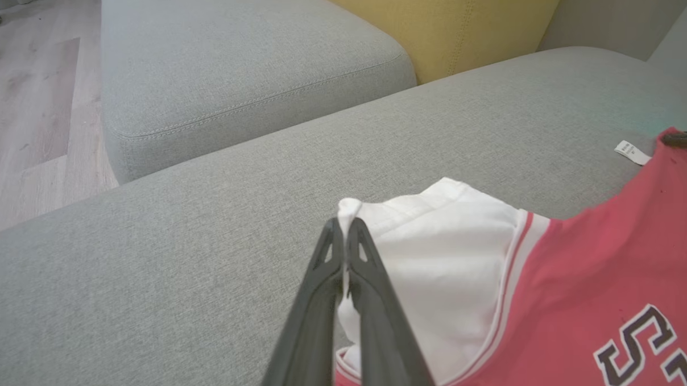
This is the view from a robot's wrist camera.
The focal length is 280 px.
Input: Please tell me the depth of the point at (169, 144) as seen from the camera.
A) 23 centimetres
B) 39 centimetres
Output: B
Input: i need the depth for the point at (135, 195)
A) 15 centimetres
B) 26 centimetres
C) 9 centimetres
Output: B
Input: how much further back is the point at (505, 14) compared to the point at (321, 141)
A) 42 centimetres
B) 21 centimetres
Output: B
